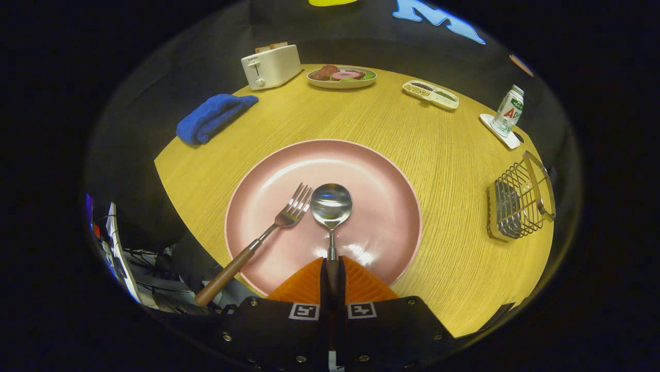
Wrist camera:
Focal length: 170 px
(1) What's the distance to pixel (x=405, y=128) from the camera position?
Solution: 9.5 inches
(2) How far does the camera sit from pixel (x=326, y=216)?
Solution: 6.3 inches
(3) Which has the lower depth value, pixel (x=466, y=149) or pixel (x=386, y=159)?
Solution: Pixel (x=386, y=159)
